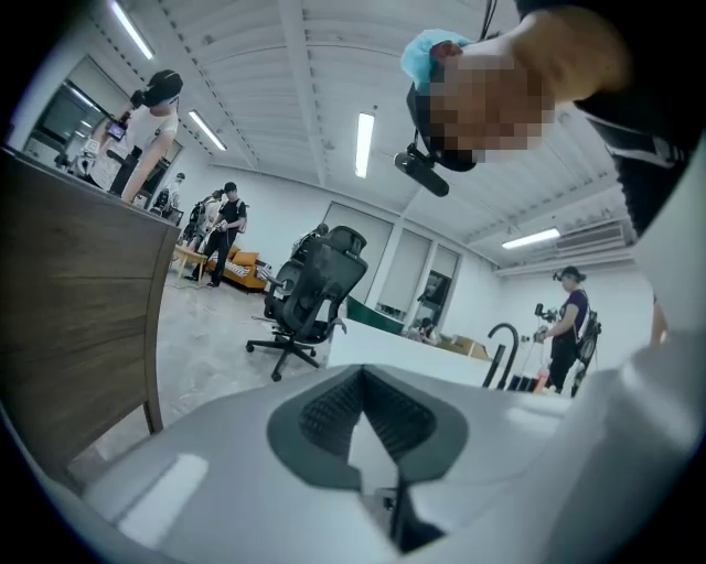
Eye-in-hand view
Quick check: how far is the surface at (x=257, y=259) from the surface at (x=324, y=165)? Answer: 2.33 m
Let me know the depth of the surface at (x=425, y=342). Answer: 2.62 m
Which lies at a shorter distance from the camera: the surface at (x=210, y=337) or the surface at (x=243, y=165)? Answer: the surface at (x=210, y=337)
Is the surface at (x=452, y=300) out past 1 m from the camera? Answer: yep
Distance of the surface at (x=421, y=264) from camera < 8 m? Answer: yep
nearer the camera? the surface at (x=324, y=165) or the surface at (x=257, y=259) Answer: the surface at (x=324, y=165)
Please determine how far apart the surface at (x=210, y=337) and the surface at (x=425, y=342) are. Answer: 2.88 m
